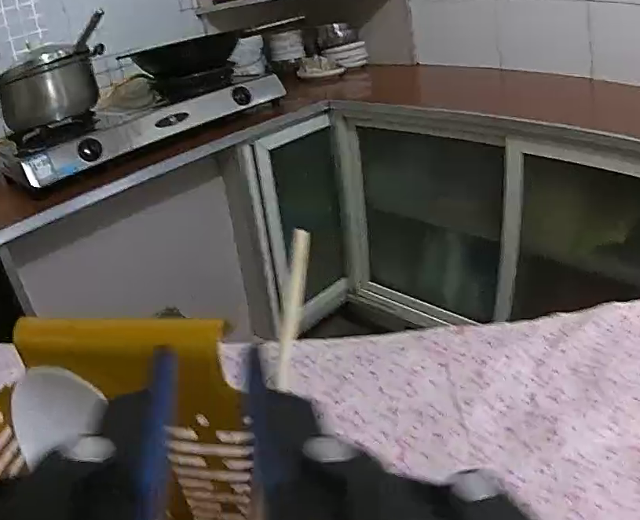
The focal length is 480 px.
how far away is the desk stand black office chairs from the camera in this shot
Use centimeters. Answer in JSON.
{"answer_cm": null}
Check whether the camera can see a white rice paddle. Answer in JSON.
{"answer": true}
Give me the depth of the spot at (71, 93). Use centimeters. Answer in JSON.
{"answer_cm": 93}
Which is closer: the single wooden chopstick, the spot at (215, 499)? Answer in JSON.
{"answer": "single wooden chopstick"}
